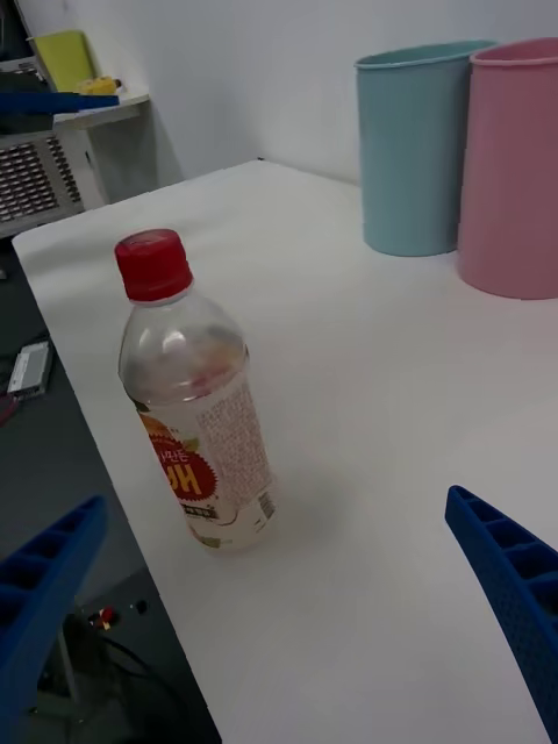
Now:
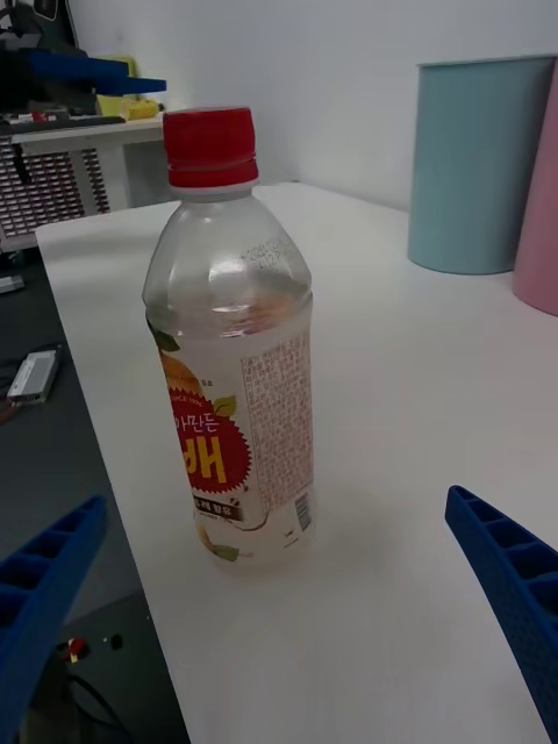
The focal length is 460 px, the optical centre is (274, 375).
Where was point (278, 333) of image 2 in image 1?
[221, 391]
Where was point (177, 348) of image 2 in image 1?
[149, 410]
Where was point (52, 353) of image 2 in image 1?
[45, 344]
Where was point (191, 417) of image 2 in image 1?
[168, 453]
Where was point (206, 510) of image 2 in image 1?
[191, 513]
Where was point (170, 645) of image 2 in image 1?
[175, 614]
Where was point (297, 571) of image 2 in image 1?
[267, 549]
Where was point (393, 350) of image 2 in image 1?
[348, 344]
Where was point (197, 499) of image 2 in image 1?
[183, 505]
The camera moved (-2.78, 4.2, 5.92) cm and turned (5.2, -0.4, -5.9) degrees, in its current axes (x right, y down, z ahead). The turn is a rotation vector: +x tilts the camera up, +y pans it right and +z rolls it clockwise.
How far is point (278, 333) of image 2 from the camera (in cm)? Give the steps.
In image 1: (221, 391)
Lens distortion: small
With the camera's turn undone = (221, 391) rotated by (-5.2, 0.4, 5.9) degrees = (220, 428)
Disparity in y = 428 − 333 = 95 px
Pixels from centre = 428 − 375 = 53 px
Depth = (focal length × move down − pixels from centre × move ahead) / disparity = (460 × 4.2 − 53 × 5.92) / 95 = (1932 − 313.76) / 95 = 1618.24 / 95 = 17.0 cm
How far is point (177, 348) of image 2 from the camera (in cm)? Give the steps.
In image 1: (149, 410)
Lens distortion: small
With the camera's turn undone = (149, 410) rotated by (-5.2, 0.4, 5.9) degrees = (146, 439)
Disparity in y = 439 − 348 = 91 px
Pixels from centre = 439 − 375 = 64 px
Depth = (focal length × move down − pixels from centre × move ahead) / disparity = (460 × 4.2 − 64 × 5.92) / 91 = (1932 − 378.88) / 91 = 1553.12 / 91 = 17.1 cm
